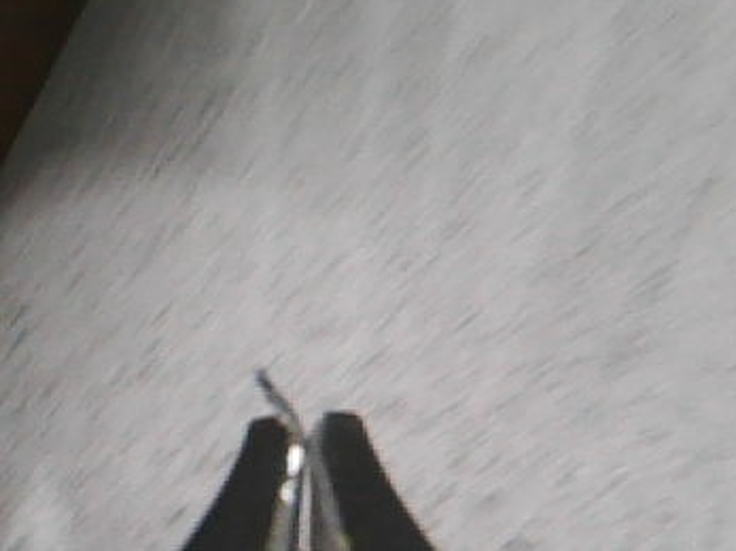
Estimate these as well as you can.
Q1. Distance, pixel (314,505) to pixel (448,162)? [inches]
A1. 9.0 inches

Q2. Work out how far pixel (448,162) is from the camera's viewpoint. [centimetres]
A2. 31.8 centimetres

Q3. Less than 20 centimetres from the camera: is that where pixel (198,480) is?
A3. nope

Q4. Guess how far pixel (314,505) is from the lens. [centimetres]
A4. 9.8 centimetres

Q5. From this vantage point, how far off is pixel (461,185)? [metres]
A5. 0.312 metres

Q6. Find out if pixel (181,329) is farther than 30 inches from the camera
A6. nope

